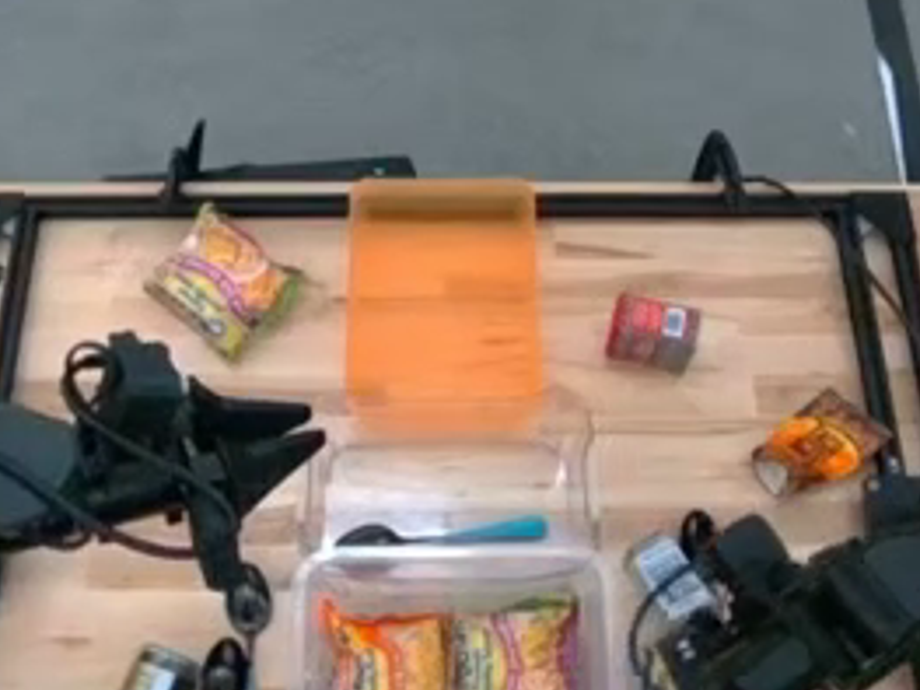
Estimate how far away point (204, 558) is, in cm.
60.3
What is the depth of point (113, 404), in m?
0.63
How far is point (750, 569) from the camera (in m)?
0.85
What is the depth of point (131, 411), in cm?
61.0
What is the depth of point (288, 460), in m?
0.68
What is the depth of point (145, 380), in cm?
60.8
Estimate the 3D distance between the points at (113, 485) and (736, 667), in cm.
42.9
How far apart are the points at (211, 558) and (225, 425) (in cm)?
11.7
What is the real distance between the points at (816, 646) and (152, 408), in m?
0.46
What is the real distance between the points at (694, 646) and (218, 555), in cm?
42.3
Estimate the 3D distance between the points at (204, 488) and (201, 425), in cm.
8.9
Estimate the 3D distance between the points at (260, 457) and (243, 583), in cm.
7.7
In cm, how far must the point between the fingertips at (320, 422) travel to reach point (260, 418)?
3.7
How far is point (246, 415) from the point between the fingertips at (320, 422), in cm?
4.6
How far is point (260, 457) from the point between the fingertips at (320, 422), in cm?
5.7
